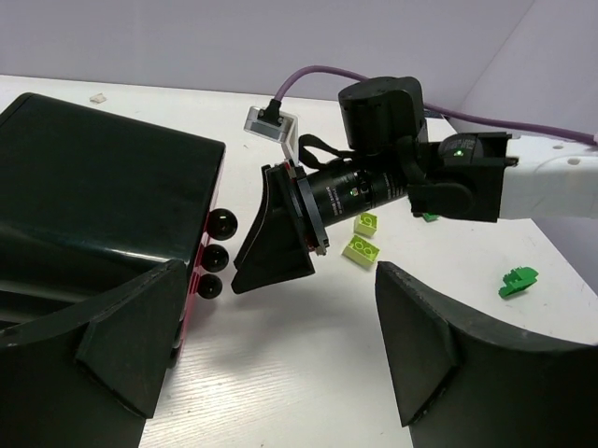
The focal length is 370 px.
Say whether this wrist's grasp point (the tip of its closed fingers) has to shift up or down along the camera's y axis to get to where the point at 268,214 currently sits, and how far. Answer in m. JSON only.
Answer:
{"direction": "up", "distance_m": 0.028}

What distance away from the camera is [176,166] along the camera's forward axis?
33.0 centimetres

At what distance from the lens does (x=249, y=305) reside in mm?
471

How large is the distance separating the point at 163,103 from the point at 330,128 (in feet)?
1.098

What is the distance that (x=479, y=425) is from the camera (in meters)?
0.068

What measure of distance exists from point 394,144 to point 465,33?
2.263ft

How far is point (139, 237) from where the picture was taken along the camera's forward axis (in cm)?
27.4

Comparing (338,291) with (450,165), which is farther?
(338,291)

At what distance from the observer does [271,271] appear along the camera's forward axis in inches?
13.26

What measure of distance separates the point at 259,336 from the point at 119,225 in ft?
0.780

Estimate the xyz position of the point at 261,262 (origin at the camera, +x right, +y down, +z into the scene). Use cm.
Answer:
(-2.8, 3.2, 33.4)

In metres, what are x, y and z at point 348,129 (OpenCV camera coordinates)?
(0.052, -0.089, 0.332)

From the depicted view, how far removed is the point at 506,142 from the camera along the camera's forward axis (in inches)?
12.24

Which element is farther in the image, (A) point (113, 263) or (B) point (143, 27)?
(B) point (143, 27)

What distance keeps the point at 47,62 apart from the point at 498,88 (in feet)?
3.181

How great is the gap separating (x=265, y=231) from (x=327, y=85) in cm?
59.8

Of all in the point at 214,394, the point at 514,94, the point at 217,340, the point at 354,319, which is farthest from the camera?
the point at 514,94

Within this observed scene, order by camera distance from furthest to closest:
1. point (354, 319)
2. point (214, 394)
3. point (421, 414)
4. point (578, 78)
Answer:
point (578, 78) → point (354, 319) → point (214, 394) → point (421, 414)

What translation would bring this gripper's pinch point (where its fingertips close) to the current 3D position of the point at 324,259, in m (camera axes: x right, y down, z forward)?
(0.054, 0.032, 0.402)

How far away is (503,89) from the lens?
0.891 metres

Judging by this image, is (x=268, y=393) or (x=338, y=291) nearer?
(x=268, y=393)

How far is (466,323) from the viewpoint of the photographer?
0.082 meters

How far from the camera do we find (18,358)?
61 mm

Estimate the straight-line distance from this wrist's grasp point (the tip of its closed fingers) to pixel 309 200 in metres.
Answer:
0.182

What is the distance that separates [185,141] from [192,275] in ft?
0.474

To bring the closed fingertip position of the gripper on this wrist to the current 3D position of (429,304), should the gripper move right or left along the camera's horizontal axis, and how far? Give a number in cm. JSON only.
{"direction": "right", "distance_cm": 4.1}

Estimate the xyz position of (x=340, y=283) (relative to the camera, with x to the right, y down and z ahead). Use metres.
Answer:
(0.070, 0.081, 0.533)
